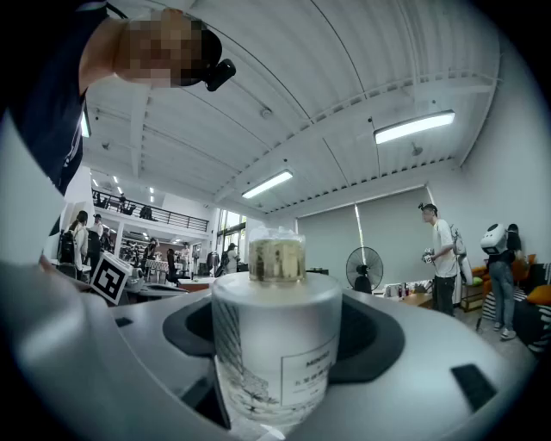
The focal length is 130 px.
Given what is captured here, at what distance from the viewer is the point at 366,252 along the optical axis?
2.013 m

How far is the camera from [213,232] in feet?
23.447

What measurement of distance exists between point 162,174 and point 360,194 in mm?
4633

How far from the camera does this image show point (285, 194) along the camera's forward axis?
11.063ft

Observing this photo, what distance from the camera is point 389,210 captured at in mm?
2424

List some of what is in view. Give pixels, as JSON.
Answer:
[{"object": "container", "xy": [278, 344]}]

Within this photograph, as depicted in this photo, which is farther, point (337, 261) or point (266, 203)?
point (266, 203)

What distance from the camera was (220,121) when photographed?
4.518ft

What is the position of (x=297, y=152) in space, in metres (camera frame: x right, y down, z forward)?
(0.334, -1.168, 1.993)

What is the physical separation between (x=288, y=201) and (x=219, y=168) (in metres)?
2.128

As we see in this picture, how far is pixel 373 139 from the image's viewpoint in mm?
1555

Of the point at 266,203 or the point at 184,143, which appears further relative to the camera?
the point at 266,203

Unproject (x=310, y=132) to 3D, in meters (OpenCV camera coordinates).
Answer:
(0.439, -1.210, 1.494)

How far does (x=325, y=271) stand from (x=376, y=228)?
5.095ft

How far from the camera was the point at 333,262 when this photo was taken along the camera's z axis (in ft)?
10.203

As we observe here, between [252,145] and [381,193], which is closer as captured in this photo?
[252,145]

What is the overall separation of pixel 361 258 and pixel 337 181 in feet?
5.756

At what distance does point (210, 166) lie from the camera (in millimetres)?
2246
